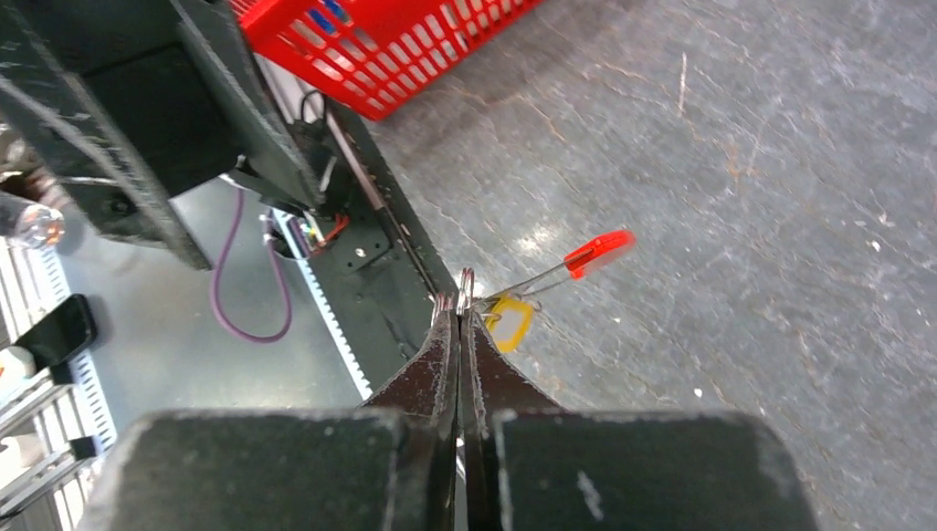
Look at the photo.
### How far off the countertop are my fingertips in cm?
35.4

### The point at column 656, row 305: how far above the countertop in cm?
0.0

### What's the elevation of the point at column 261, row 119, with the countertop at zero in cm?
37.9

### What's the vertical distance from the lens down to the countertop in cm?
49.9

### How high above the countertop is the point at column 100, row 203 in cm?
37.5

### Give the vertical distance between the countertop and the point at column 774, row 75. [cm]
0.0

